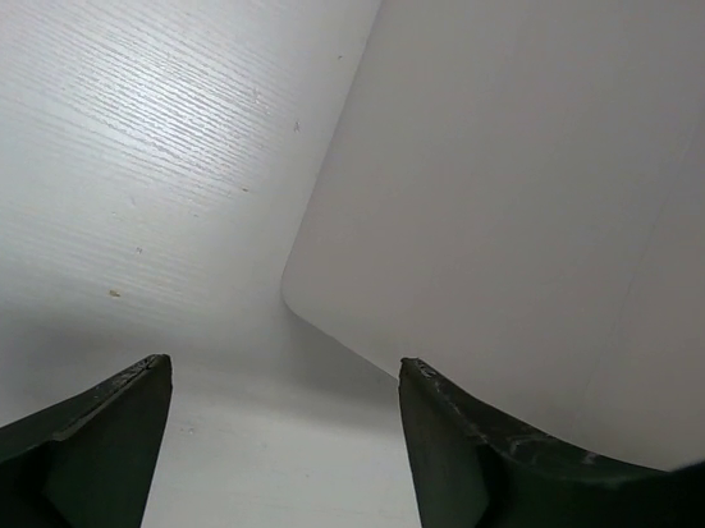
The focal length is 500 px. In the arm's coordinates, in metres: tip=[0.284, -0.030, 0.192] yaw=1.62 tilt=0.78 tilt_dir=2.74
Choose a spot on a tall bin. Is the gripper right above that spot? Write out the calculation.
Tall bin: at (516, 192)
Where the gripper would land: (180, 286)
Error right in the picture ≈ 0.087 m
Error up in the picture ≈ 0.053 m
Picture right, in the arm's axes = (cos(yaw), sin(yaw)) = (cos(1.62), sin(1.62)) = (-0.049, 0.999)
Picture up, in the arm's axes = (-sin(yaw), cos(yaw)) = (-0.999, -0.049)
Move = error right * picture right + error up * picture up = 0.087 * (-0.049, 0.999) + 0.053 * (-0.999, -0.049) = (-0.057, 0.084) m
Goal = tip + move = (0.284, -0.030) + (-0.057, 0.084) = (0.227, 0.054) m
Length of the move = sqrt((-0.057)^2 + 0.084^2) = 0.102 m
Lined up (within 0.02 m)? 0.102 >= 0.02, so no
